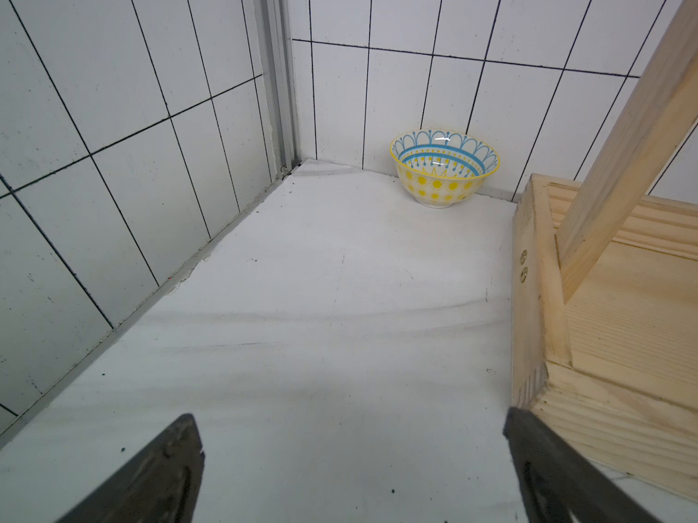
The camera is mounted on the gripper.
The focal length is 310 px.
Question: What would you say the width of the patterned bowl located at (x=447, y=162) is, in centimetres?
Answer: 11 cm.

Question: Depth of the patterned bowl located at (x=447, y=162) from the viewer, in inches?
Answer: 15 in.

